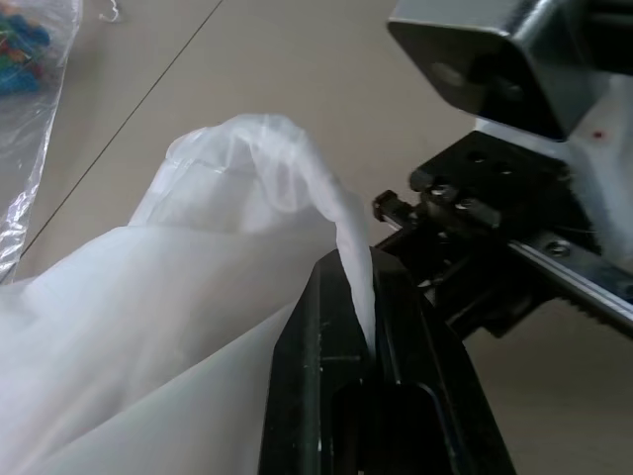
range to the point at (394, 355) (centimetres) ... 5.9
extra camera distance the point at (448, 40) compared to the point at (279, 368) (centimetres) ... 2.2
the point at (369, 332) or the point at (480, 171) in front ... point at (369, 332)
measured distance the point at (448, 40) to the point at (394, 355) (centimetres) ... 6.7
